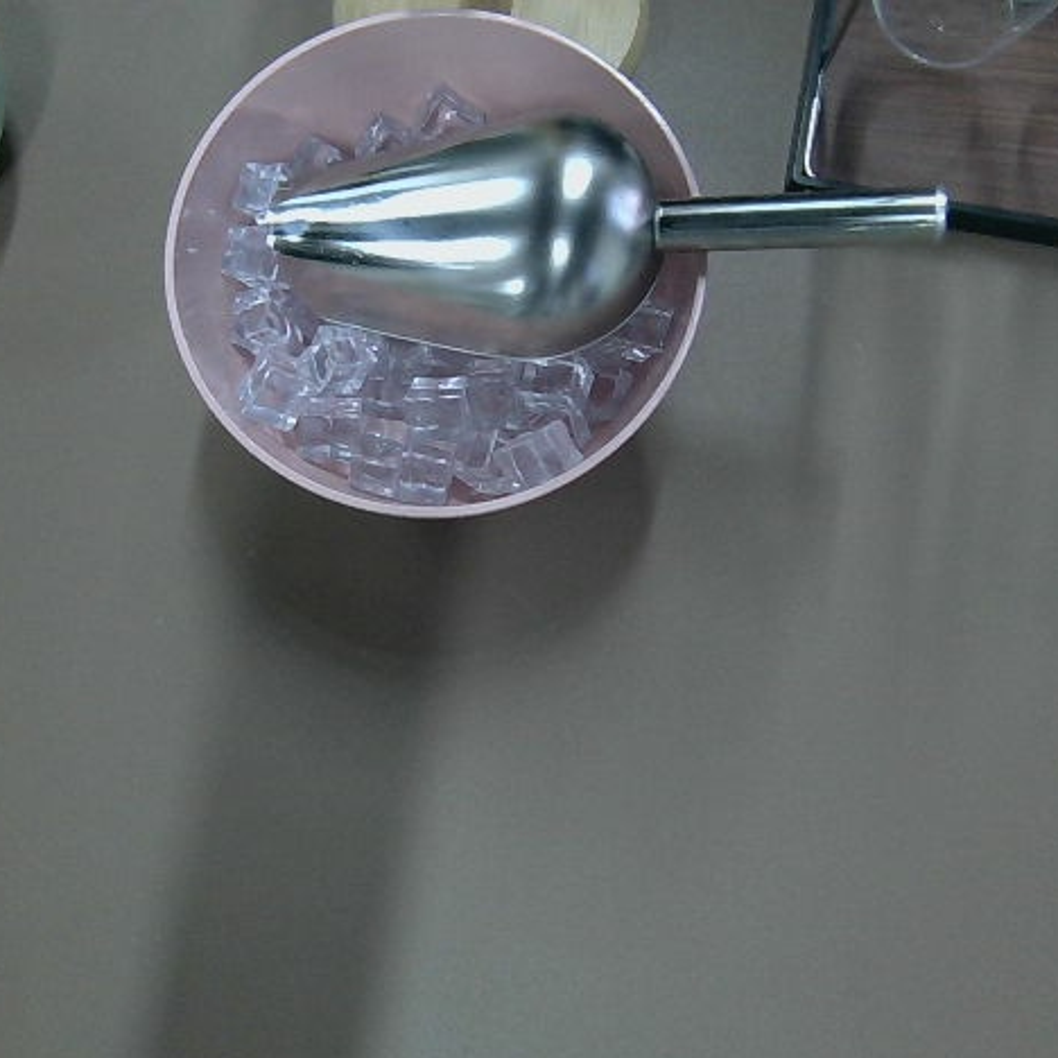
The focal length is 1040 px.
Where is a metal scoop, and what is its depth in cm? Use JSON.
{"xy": [516, 238], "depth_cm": 36.4}
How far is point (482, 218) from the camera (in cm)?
36.6
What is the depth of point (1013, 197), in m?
0.47
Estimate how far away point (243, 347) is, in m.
0.42
